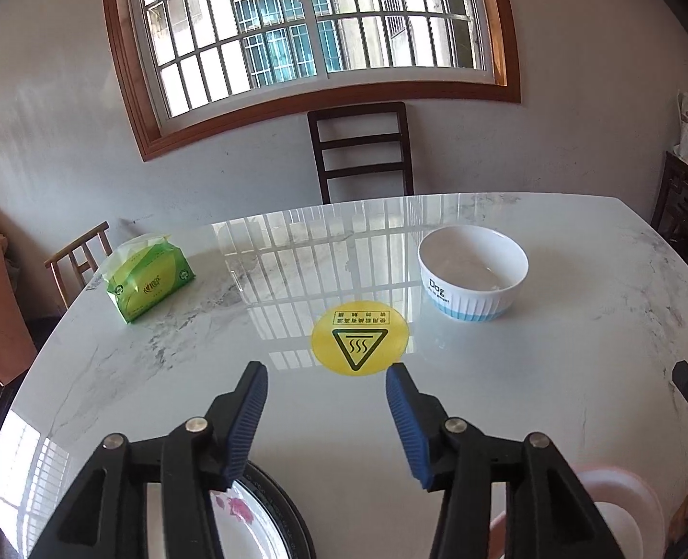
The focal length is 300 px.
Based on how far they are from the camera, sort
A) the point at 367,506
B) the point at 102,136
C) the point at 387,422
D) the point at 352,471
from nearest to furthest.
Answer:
the point at 367,506 → the point at 352,471 → the point at 387,422 → the point at 102,136

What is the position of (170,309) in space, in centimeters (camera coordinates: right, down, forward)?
(-24.5, 4.2, 36.5)

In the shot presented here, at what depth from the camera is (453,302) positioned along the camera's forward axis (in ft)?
0.822

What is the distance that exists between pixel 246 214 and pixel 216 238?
2.169 feet

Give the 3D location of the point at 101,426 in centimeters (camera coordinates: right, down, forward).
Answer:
(-27.1, 16.5, 21.5)

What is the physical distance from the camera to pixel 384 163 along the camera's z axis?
1.033 meters

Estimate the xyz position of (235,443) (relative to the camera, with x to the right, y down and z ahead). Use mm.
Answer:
(-31, 47, 71)

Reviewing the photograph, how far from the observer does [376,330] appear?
0.293m

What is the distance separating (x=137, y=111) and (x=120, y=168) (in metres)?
0.267

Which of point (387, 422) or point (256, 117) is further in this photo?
point (256, 117)

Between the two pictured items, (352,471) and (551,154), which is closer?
(352,471)

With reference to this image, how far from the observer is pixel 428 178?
3.537 feet

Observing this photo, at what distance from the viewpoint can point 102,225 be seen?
100.4 centimetres

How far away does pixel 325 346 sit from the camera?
28.6cm

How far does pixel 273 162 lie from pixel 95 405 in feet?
3.198

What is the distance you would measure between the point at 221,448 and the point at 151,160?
49.96 inches

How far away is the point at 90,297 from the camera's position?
1.415 feet

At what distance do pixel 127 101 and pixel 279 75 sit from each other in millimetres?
639

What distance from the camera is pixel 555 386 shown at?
204 mm

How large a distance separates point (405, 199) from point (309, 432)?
43.9 centimetres

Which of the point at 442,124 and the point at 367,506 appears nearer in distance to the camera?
the point at 367,506

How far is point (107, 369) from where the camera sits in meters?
0.283

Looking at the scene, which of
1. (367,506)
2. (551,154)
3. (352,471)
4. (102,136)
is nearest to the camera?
(367,506)
